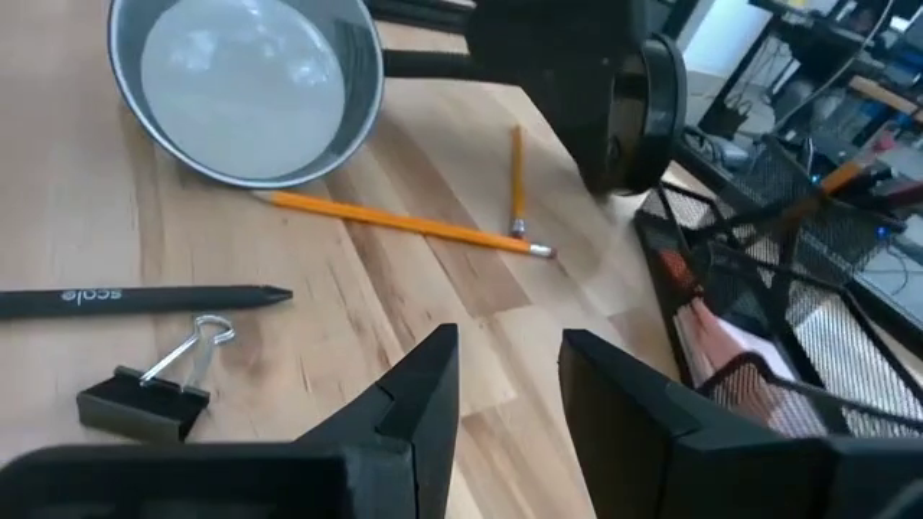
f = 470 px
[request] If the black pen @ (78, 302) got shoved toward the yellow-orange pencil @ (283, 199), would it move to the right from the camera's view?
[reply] Yes
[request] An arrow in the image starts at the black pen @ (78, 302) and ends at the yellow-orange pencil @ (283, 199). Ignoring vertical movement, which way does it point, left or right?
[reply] Right
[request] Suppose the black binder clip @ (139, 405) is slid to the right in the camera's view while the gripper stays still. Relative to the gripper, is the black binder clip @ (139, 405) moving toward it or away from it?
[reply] Toward it
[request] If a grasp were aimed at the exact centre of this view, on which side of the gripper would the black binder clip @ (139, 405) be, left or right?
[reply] Left
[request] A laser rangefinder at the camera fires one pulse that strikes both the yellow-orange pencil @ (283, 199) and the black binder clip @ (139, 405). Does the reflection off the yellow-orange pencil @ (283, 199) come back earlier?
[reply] No
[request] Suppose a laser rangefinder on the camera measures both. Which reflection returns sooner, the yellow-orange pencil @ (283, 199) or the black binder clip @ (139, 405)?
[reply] The black binder clip
